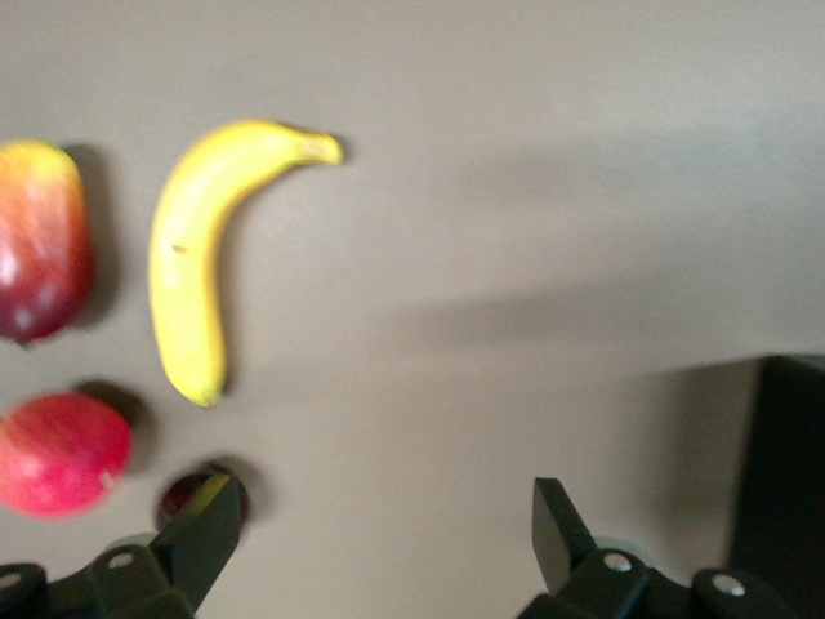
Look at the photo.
Carrying the box located at (786, 490) to the pinkish-red round fruit located at (58, 451) means a horizontal move to the left in the frame.
If the red-and-yellow mango located at (40, 239) were picked up and set down at the box located at (786, 490), it would have traveled across the image to the right.
The way the box located at (786, 490) must go, vertically in the frame, to land at the red-and-yellow mango located at (40, 239) is up.
Vertical direction of the pinkish-red round fruit located at (58, 451) from the red-and-yellow mango located at (40, 239) in the frame: down
